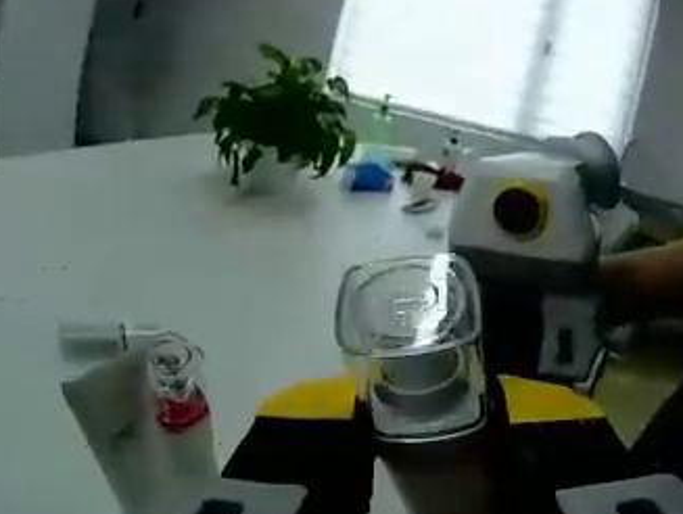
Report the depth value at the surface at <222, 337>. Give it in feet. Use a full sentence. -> The estimated depth of the surface at <222, 337> from the camera is 1.8 feet.
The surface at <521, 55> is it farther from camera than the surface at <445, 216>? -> yes
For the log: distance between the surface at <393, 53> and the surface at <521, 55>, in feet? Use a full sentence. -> Taking depth into account, the surface at <393, 53> and the surface at <521, 55> are 2.4 feet apart.
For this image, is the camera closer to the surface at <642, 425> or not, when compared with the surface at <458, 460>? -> no
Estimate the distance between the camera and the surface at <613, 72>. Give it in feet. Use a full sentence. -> The surface at <613, 72> appears at a camera distance of 6.2 feet.
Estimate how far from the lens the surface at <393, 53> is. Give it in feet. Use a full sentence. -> The surface at <393, 53> sits 7.7 feet from the camera.
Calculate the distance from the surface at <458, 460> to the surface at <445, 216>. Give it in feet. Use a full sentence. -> The surface at <445, 216> lies at a distance from the surface at <458, 460> of about 3.9 feet.
